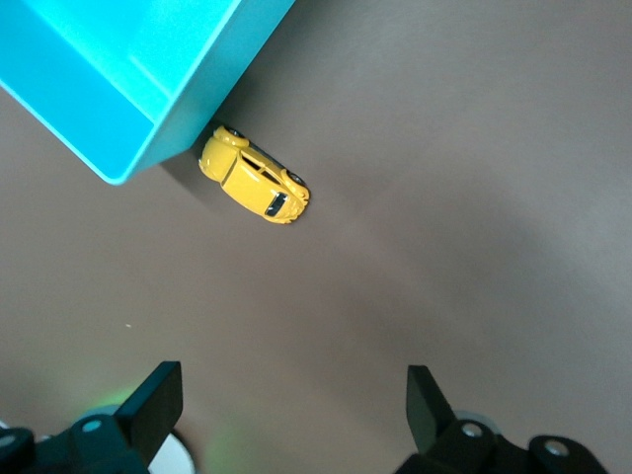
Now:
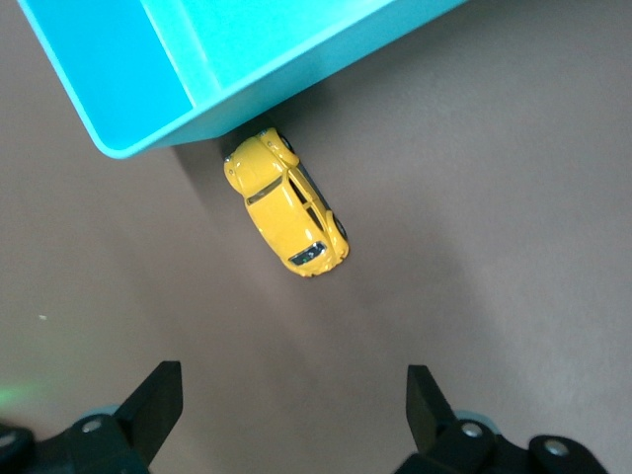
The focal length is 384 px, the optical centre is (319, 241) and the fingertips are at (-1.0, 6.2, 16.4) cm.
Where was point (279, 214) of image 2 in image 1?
[244, 184]
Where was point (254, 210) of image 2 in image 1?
[227, 188]
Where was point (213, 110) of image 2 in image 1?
[168, 121]
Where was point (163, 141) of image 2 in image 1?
[145, 160]
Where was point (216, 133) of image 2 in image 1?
[186, 144]
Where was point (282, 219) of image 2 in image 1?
[247, 186]
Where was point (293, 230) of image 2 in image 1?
[258, 191]
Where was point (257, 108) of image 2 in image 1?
[205, 112]
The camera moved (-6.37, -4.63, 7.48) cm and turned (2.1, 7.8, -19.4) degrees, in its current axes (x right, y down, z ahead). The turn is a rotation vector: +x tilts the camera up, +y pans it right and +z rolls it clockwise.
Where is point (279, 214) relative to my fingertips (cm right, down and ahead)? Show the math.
Match in image 1: (244, 184)
Lens distortion: small
Corrected for the turn = (244, 184) rotated by (-2.1, -7.8, 19.4) degrees = (211, 165)
Disparity in x = 211 - 279 = -68 px
Pixels from centre = 211 - 319 = -108 px
Depth = (focal length × move right - pixels from centre × move ahead) / disparity = (384 × (-6.37) - (-108) × 7.48) / (-68) = (-2446.08 - (-807.84)) / (-68) = -1638.24 / (-68) = 24.1 cm
Right of the camera = (x - centre x) × depth / focal length = (279 - 319) × 24.1 / 384 = -2.5 cm
Down from the camera = (y - centre y) × depth / focal length = (214 - 241) × 24.1 / 384 = -1.7 cm
From the fingertips = (right, down, depth) - fingertips = (-2.5, -1.7, 24.1) - (-1.0, 6.2, 16.4) = (-1.5, -7.9, 7.7) cm
Between the fingers? no
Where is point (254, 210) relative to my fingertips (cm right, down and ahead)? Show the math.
Match in image 1: (227, 188)
Lens distortion: small
Corrected for the turn = (227, 188) rotated by (-2.1, -7.8, 19.4) degrees = (193, 163)
Disparity in x = 193 - 254 = -61 px
Pixels from centre = 193 - 319 = -126 px
Depth = (focal length × move right - pixels from centre × move ahead) / disparity = (384 × (-6.37) - (-126) × 7.48) / (-61) = (-2446.08 - (-942.48)) / (-61) = -1503.6 / (-61) = 24.6 cm
Right of the camera = (x - centre x) × depth / focal length = (254 - 319) × 24.6 / 384 = -4.2 cm
Down from the camera = (y - centre y) × depth / focal length = (210 - 241) × 24.6 / 384 = -2.0 cm
From the fingertips = (right, down, depth) - fingertips = (-4.2, -2.0, 24.6) - (-1.0, 6.2, 16.4) = (-3.2, -8.2, 8.2) cm
Between the fingers? no
